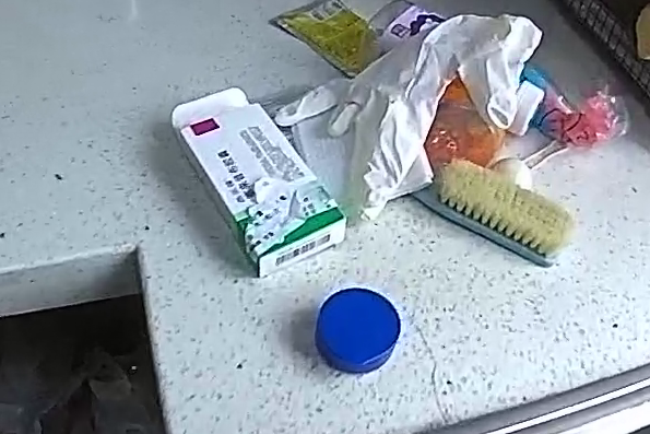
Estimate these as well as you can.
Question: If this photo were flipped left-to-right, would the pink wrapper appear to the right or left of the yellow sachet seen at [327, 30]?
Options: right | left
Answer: left

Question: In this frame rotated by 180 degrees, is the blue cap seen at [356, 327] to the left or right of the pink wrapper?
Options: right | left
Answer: right

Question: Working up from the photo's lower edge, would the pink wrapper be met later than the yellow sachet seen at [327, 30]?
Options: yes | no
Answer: no

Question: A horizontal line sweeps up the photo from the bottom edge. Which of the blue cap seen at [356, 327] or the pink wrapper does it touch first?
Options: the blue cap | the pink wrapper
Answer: the blue cap

